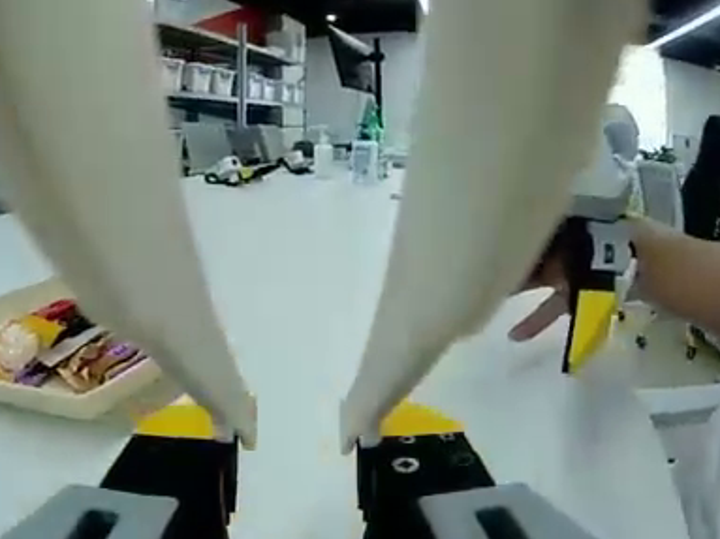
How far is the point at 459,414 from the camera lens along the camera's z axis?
23.7cm

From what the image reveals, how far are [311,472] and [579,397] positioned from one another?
0.19m

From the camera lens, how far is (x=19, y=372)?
18.0 cm

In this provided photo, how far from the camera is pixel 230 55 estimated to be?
328.9cm

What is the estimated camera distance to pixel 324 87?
4.60 meters

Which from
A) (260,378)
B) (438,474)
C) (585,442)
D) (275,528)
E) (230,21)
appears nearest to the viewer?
(438,474)

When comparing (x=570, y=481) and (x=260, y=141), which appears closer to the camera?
(x=570, y=481)

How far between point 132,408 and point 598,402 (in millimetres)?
313

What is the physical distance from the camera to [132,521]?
0.163 ft

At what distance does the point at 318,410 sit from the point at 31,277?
1.334 feet

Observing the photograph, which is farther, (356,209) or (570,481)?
(356,209)

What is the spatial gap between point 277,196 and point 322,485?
89.2cm

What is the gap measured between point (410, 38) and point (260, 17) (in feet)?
6.62

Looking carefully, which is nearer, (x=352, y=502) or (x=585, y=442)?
(x=352, y=502)

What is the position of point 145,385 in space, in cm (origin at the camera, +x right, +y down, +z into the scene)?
(-13.5, 8.0, 22.3)

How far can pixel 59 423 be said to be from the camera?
176 mm

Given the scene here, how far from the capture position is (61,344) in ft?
0.70

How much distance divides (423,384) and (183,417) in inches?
7.96

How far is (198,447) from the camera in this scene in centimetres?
8.1

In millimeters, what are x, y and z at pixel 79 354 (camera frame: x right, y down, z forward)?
(-184, 63, 215)

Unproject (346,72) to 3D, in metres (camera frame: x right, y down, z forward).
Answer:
(-0.045, -1.034, 1.913)

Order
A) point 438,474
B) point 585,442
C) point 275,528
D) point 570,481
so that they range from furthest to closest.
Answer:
point 585,442 > point 570,481 > point 275,528 > point 438,474

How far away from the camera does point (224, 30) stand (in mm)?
3395
